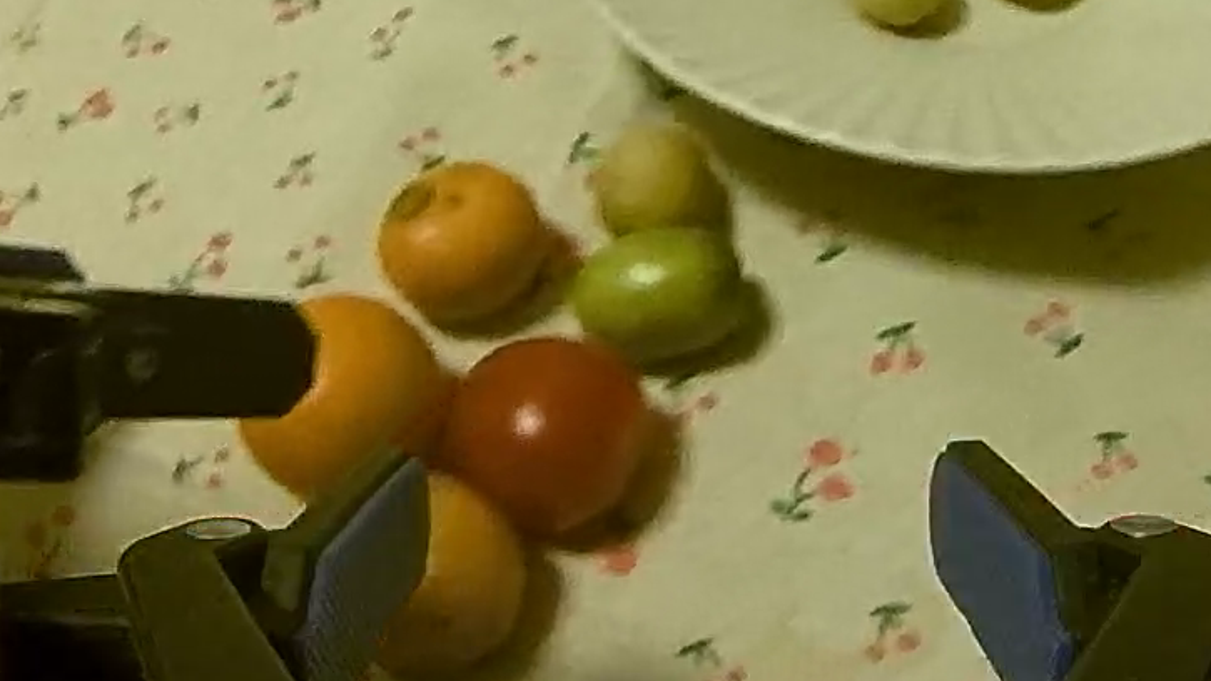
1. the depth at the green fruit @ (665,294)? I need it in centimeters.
24.0 centimeters
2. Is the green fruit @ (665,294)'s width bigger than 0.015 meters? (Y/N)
Y
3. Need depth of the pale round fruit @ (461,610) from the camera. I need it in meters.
0.197 meters
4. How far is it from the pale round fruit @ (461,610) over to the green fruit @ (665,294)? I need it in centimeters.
7.4 centimeters
